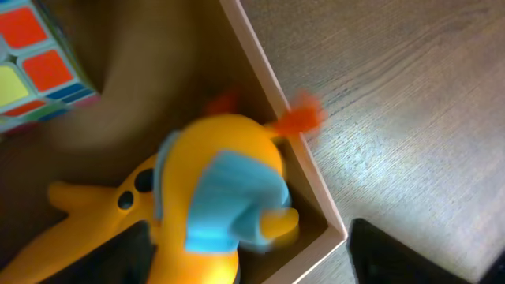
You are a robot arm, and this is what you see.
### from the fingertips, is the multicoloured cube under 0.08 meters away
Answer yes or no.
no

